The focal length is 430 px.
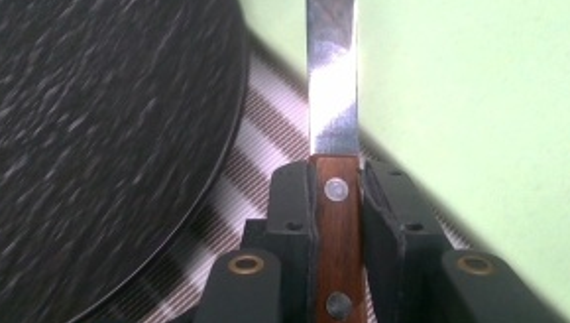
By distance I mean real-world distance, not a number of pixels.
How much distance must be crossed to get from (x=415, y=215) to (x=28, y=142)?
5.58 inches

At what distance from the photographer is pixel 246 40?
0.523ft

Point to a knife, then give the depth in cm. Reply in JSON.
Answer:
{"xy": [333, 184], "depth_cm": 9.5}

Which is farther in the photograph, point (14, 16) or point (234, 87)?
point (14, 16)

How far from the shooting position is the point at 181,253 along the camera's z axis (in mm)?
151

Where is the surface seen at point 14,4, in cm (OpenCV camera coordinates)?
(-11.2, -6.5, 17.9)

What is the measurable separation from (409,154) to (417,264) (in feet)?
0.325

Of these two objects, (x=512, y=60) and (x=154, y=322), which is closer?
(x=154, y=322)

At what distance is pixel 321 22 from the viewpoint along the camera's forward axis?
111 millimetres

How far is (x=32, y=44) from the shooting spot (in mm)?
174

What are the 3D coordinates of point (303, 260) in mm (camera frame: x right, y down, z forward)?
(3, 18, 75)

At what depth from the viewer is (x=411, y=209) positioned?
8.1cm

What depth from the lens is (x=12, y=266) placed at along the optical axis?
13.4cm

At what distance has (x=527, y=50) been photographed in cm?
18.8

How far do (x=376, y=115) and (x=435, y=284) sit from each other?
0.110 m

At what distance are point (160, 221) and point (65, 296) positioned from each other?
34 mm

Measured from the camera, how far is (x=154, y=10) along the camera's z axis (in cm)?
17.4

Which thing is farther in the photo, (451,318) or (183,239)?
(183,239)
